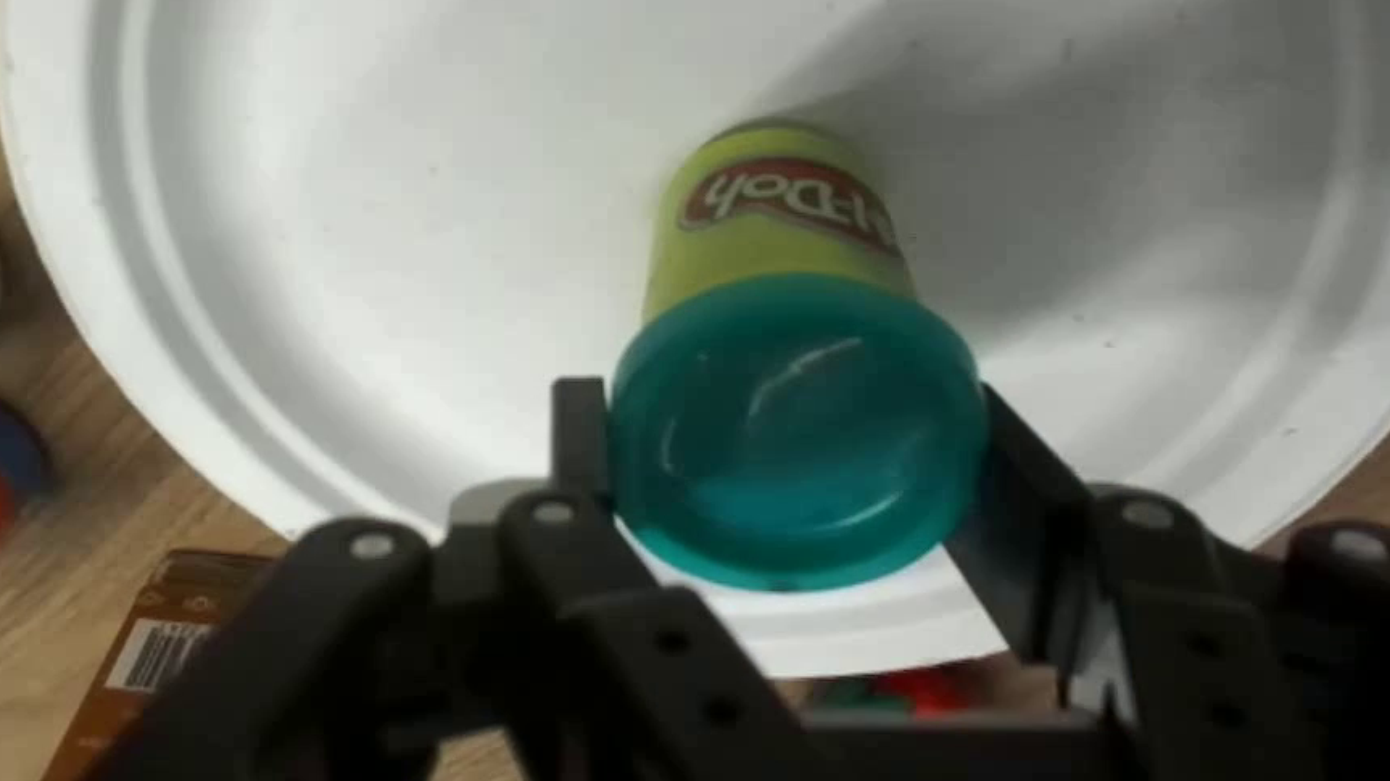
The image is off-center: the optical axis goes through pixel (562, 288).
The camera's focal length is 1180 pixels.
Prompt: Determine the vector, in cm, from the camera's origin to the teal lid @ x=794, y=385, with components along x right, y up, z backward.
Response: (2.8, -1.2, -14.3)

